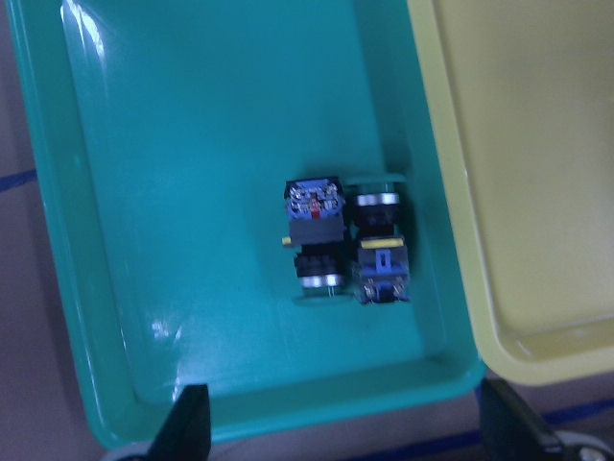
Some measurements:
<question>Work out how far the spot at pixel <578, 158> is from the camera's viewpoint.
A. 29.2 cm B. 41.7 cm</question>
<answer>A</answer>
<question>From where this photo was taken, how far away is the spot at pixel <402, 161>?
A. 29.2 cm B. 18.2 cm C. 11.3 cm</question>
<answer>A</answer>
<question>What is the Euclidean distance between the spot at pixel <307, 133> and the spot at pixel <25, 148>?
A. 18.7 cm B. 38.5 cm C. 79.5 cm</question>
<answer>A</answer>
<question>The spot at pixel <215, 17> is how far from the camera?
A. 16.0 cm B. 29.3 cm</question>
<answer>B</answer>
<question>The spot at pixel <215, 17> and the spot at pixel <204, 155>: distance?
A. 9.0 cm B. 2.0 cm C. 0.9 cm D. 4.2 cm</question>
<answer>A</answer>
